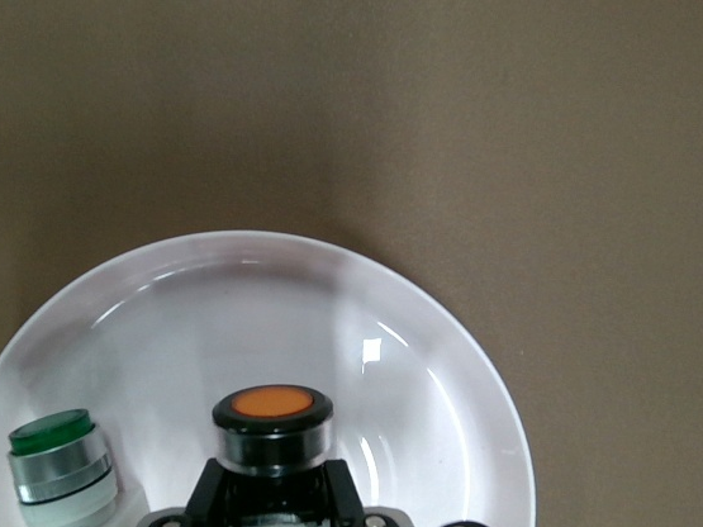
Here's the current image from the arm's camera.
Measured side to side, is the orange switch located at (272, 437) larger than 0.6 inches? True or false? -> True.
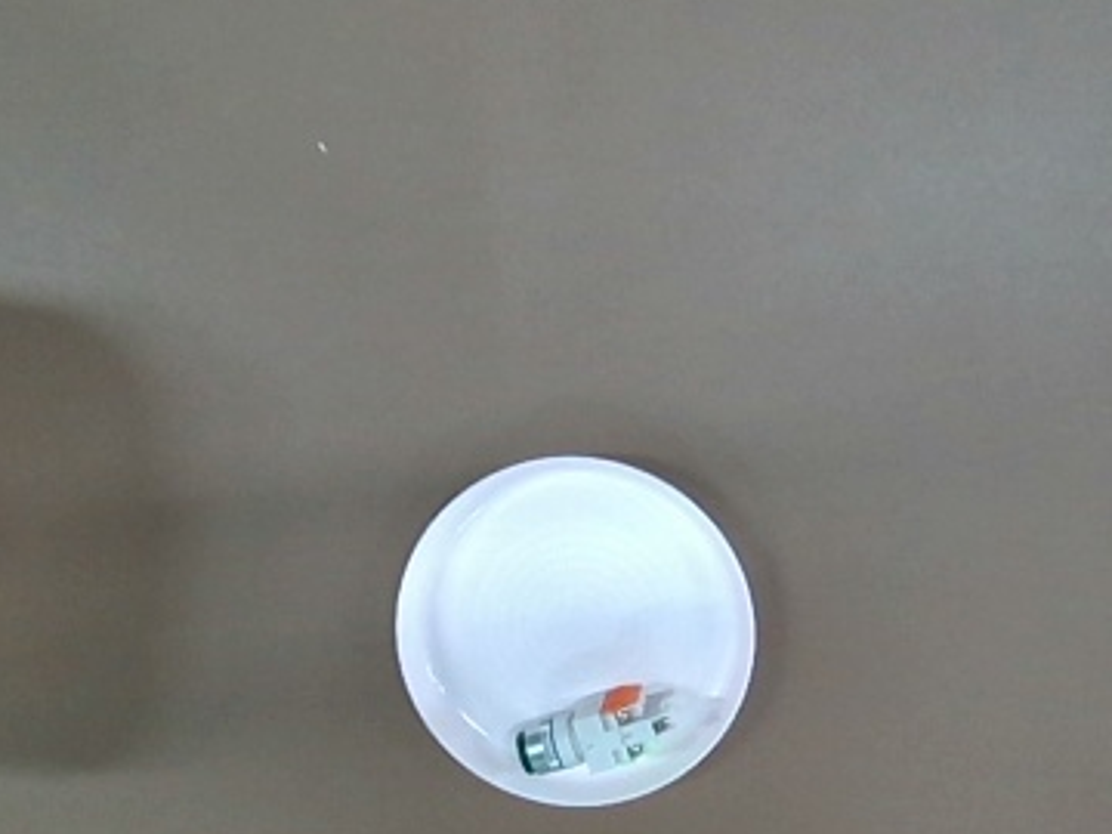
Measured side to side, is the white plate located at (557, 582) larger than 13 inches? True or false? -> False.
